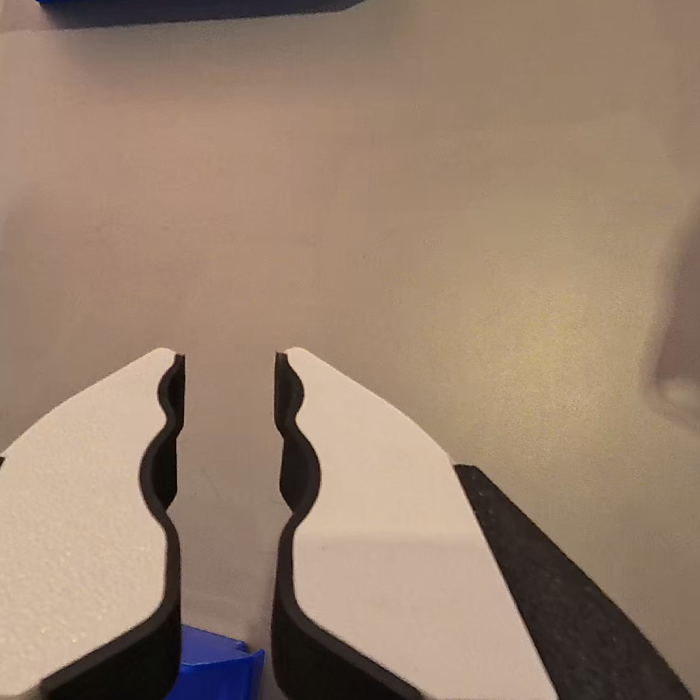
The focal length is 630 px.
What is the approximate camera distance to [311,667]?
0.07 m

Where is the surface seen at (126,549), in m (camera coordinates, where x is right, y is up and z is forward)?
(-0.029, -0.026, 0.074)

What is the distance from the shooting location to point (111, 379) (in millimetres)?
107

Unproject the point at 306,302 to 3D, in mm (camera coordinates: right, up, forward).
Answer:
(-33, 28, 400)

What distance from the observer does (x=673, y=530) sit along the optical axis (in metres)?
0.34

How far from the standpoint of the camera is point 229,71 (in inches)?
17.48

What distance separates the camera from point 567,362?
14.55 inches

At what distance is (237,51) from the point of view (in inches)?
17.57

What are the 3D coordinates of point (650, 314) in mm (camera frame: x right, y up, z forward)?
(151, 16, 369)

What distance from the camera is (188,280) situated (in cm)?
41.7

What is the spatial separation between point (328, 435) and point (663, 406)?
0.30 m

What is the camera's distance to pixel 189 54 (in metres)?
0.45

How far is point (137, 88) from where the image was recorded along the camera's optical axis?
45.5 centimetres
